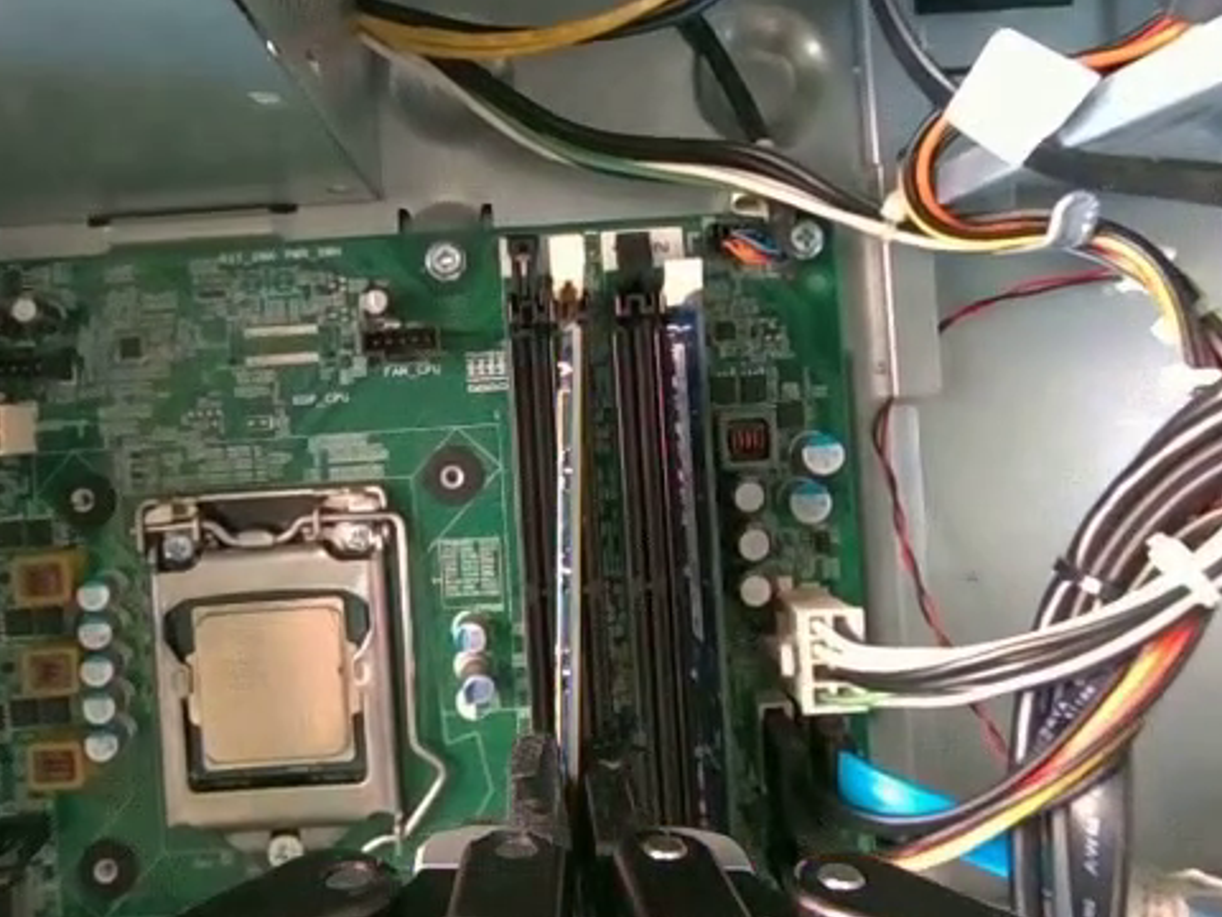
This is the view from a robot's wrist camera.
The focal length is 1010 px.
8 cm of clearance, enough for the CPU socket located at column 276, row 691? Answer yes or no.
Yes.
